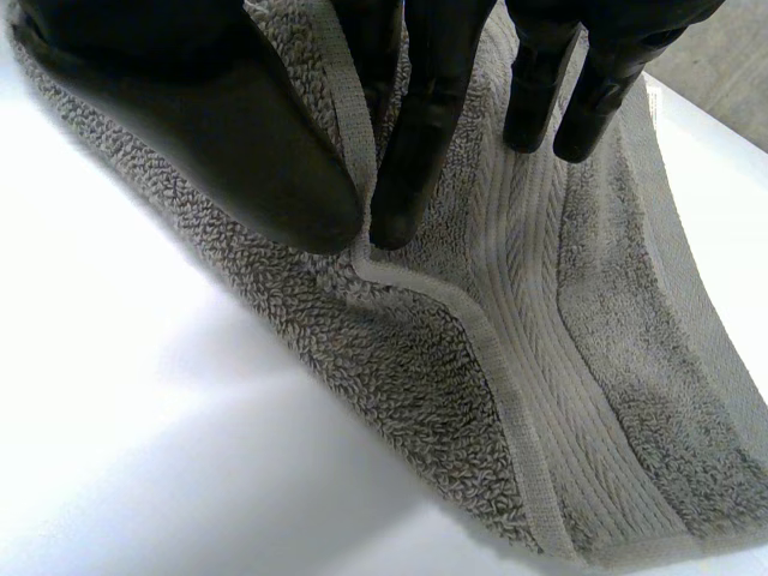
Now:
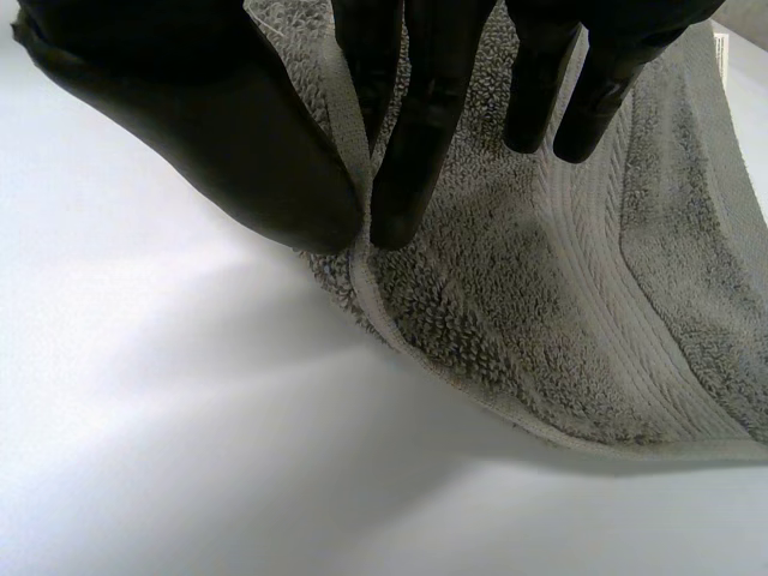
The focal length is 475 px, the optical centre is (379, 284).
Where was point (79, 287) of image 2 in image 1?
out of view
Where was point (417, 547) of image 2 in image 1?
out of view
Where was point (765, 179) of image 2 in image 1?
[697, 226]
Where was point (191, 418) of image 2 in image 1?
[70, 500]
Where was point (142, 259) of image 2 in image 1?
[29, 307]
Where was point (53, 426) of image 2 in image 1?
out of view
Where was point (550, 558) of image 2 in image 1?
out of view
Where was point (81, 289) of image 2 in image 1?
out of view
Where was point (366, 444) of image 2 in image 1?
[280, 525]
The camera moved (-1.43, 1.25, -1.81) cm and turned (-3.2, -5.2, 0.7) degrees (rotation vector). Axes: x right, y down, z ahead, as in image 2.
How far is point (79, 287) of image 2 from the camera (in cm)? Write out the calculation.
Match in image 1: out of view, so can't triangulate
Depth by eye ≈ 22.3 cm
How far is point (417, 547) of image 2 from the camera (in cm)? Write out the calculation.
Match in image 1: out of view, so can't triangulate
Depth by eye ≈ 18.3 cm
